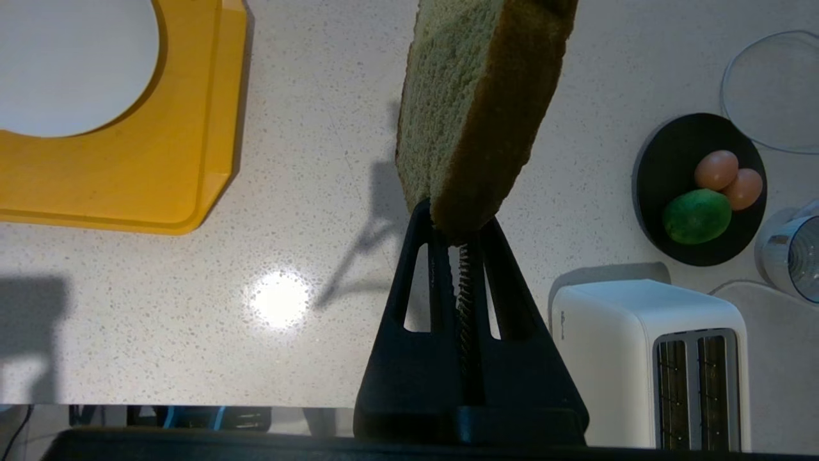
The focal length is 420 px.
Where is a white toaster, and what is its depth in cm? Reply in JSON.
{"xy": [614, 346], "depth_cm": 39.4}
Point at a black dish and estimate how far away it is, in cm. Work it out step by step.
Location: (659, 193)
Opposite edges: (690, 114), (709, 265)
Span in the image = sqrt((709 - 690)**2 + (265 - 114)**2) = 152 px
Physical span ~ 20.3 cm
Depth = focal length * physical span / span in the image = 420 * 20.3 / 152 = 56.1 cm
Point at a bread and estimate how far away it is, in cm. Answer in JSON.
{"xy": [473, 109], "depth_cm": 7.3}
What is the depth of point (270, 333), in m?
0.459
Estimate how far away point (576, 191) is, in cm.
53.1
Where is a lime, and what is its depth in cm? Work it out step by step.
Location: (697, 216)
Opposite edges: (686, 192), (708, 242)
Span in the image = sqrt((708 - 686)**2 + (242 - 192)**2) = 55 px
Physical span ~ 6.5 cm
Depth = focal length * physical span / span in the image = 420 * 6.5 / 55 = 49.6 cm
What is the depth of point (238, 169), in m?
0.452
